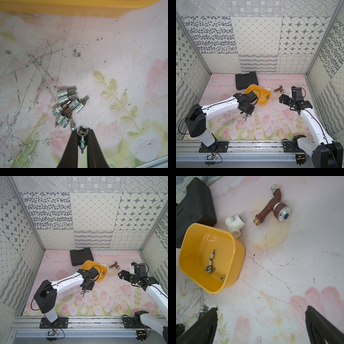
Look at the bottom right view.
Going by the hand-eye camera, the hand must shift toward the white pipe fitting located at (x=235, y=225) up.
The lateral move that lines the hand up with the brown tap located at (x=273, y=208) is 1.3 inches to the right.
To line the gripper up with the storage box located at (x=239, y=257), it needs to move 2.4 inches to the left.
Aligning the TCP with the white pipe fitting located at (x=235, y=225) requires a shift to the left.
